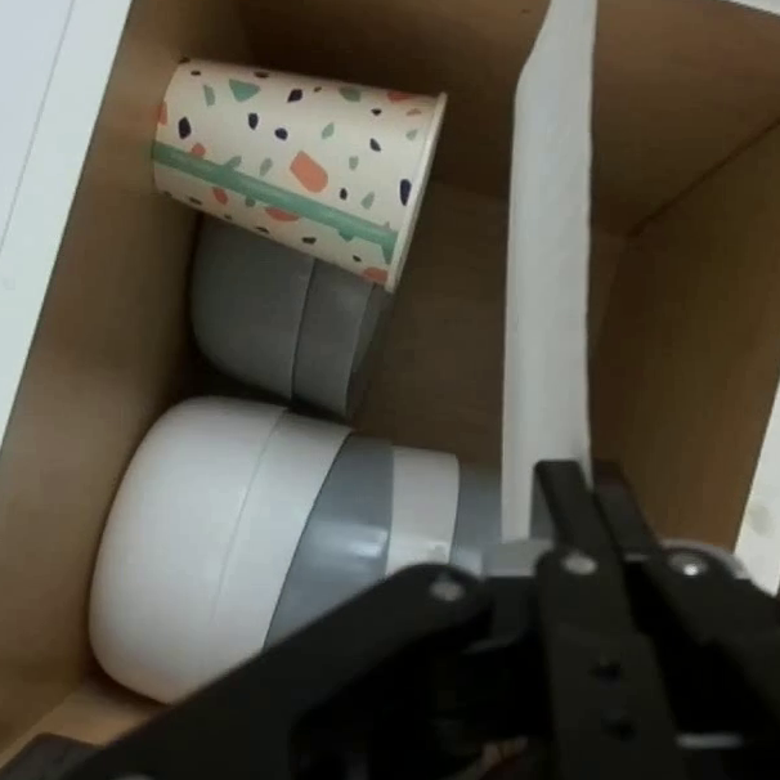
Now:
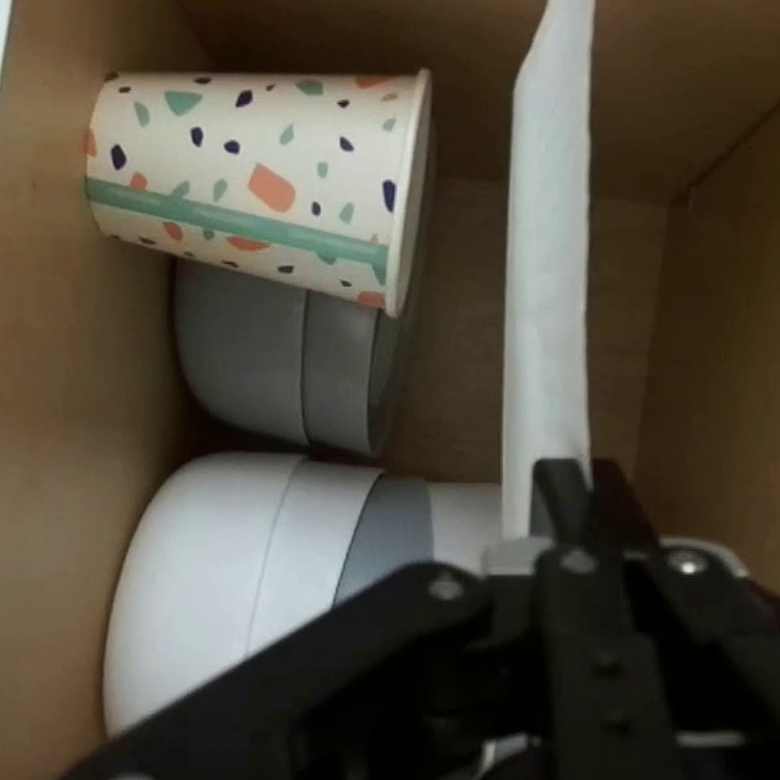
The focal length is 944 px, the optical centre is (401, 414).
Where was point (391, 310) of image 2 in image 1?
[390, 287]
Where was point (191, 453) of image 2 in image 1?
[187, 392]
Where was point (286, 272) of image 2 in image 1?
[308, 242]
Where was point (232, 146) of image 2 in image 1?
[281, 132]
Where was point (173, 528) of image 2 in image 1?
[167, 458]
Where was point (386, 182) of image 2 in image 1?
[404, 180]
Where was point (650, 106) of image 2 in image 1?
[620, 148]
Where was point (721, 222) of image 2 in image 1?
[666, 254]
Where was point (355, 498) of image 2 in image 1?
[328, 451]
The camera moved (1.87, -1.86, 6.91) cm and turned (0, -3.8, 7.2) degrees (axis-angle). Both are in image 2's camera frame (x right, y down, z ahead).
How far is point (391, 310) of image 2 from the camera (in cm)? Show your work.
Match in image 1: (390, 287)
Lens distortion: small
Corrected for the turn = (390, 287) rotated by (0, 3.8, -7.2) degrees = (437, 285)
Disparity in x = 437 - 391 = 46 px
Pixels from centre = 437 - 401 = 36 px
Depth = (focal length * move right - pixels from centre * move ahead) / disparity = (944 * 1.87 - 36 * 6.91) / 46 = (1765.28 - 248.76) / 46 = 1516.52 / 46 = 33.0 cm
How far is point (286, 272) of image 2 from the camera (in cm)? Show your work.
Match in image 1: (308, 242)
Lens distortion: small
Corrected for the turn = (308, 242) rotated by (0, 3.8, -7.2) degrees = (350, 252)
Disparity in x = 350 - 286 = 64 px
Pixels from centre = 350 - 401 = -51 px
Depth = (focal length * move right - pixels from centre * move ahead) / disparity = (944 * 1.87 - (-51) * 6.91) / 64 = (1765.28 - (-352.41)) / 64 = 2117.69 / 64 = 33.1 cm
